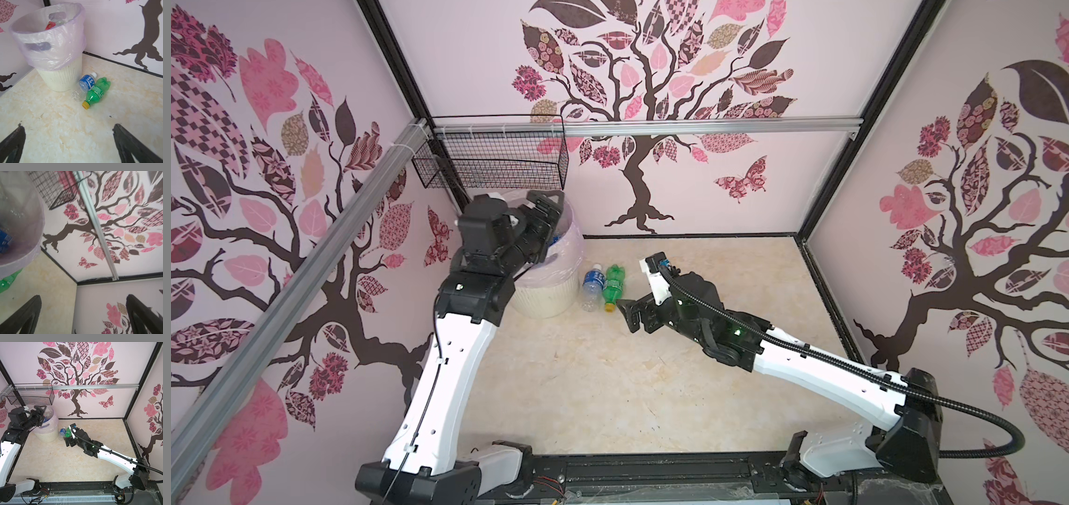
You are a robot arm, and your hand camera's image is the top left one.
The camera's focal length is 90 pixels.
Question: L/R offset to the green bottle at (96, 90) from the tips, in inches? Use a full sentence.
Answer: In the left-right direction, the green bottle at (96, 90) is displaced from the claw by 4.6 inches to the right.

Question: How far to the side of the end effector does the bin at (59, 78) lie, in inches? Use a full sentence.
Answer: Compared with the fingertips, the bin at (59, 78) sits off to the side by 1.4 inches to the left.

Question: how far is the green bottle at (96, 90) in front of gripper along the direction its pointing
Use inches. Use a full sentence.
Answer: Ignoring sideways offset, the green bottle at (96, 90) is ahead of the fingertips along the approach axis by 10.0 inches.

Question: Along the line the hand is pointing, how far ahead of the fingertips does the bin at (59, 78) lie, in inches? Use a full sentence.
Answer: The approach-axis offset between the TCP and the bin at (59, 78) is 11.4 inches.

